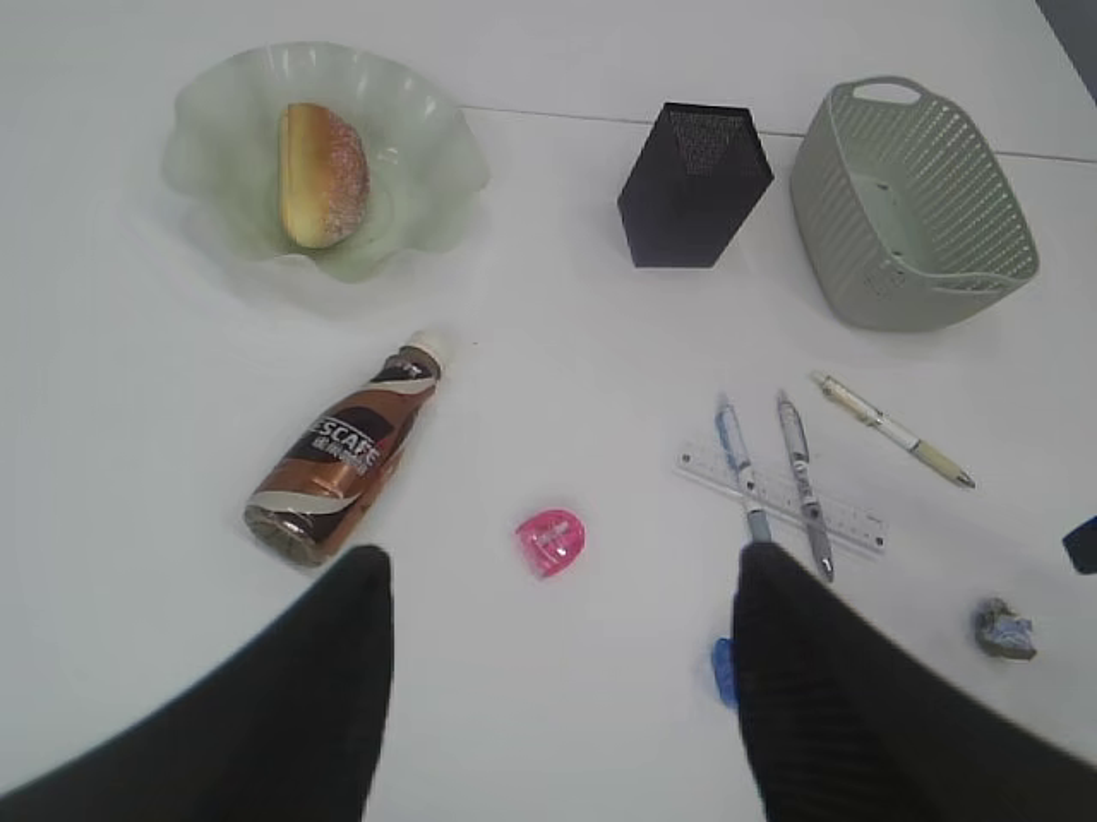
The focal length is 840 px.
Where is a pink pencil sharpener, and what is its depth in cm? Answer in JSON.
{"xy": [549, 540], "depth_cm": 53.0}
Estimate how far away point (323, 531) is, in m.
0.465
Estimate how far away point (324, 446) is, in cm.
48.2
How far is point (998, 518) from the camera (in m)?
0.650
